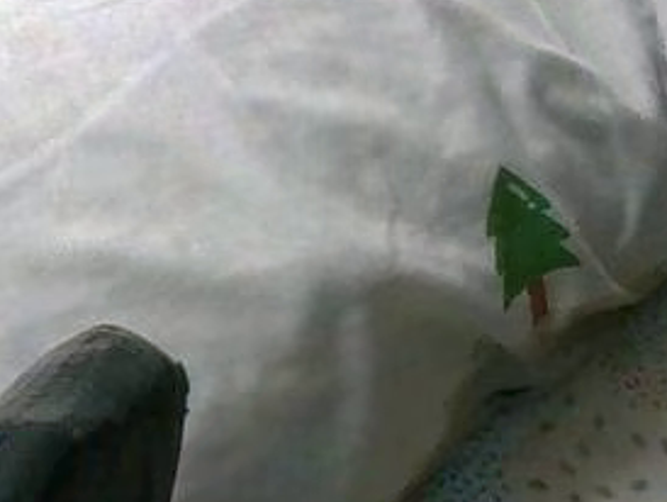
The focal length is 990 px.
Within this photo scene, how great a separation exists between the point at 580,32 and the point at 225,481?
21.6 centimetres

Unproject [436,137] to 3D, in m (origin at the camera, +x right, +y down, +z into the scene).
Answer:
(0.035, -0.038, 0.340)

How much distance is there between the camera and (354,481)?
33.1 centimetres

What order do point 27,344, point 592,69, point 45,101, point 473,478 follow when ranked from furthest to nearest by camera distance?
1. point 473,478
2. point 592,69
3. point 45,101
4. point 27,344

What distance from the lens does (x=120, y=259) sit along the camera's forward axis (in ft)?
0.964

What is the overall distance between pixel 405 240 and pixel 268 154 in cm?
5.1

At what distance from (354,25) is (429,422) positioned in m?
0.142

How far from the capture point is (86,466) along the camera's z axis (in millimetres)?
76

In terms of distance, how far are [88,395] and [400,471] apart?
0.286 metres

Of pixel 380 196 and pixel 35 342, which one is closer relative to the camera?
pixel 35 342

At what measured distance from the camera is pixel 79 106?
0.314m

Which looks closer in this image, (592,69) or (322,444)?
(322,444)

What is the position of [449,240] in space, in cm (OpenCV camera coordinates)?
(3.9, -0.3, 33.3)

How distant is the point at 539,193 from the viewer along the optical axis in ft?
1.162

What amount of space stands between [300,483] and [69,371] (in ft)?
0.761

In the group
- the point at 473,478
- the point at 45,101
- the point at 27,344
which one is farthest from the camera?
the point at 473,478

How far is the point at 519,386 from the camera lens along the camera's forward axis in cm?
41.2

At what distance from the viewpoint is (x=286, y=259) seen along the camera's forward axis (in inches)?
12.08

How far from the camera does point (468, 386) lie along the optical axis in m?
0.370

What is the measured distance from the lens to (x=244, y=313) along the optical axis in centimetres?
29.8

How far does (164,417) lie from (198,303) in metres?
0.197

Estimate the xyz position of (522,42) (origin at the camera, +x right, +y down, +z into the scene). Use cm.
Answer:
(6.9, -7.6, 36.6)

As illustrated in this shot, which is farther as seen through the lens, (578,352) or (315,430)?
(578,352)
